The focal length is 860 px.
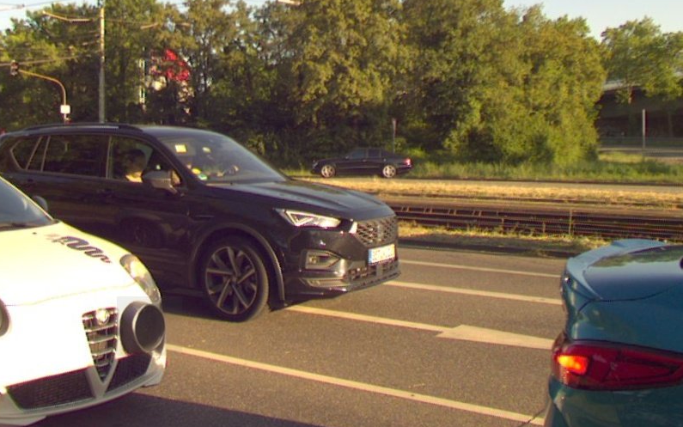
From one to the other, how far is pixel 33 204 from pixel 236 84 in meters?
57.7

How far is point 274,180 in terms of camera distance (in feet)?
28.0

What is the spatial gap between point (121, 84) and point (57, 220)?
57591 mm

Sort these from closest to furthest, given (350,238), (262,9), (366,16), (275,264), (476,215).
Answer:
(275,264) → (350,238) → (476,215) → (366,16) → (262,9)

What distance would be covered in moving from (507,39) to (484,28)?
162cm

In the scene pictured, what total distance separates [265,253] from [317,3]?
4102 cm

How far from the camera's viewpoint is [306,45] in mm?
46679

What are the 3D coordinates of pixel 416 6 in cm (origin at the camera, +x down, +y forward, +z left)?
(-1149, 4947, -426)

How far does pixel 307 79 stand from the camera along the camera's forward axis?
46.8 meters

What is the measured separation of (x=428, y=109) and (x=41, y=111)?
101 feet

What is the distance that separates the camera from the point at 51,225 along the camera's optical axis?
5102 mm

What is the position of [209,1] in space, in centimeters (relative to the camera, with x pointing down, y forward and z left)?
(-1359, 5515, 861)

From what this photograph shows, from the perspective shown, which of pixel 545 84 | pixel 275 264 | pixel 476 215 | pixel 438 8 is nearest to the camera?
pixel 275 264

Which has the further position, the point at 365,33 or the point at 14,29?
the point at 14,29

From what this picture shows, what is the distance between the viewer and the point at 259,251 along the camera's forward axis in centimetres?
700

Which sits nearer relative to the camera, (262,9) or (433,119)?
(433,119)

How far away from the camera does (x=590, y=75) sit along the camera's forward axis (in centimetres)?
6164

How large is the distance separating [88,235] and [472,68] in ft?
149

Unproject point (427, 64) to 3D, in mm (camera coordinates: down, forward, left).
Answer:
(-8357, 50152, -4845)

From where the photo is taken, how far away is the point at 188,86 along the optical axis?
54.7m

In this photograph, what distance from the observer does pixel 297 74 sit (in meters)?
48.2

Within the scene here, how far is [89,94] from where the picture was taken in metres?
62.4

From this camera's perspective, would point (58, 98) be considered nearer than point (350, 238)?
No
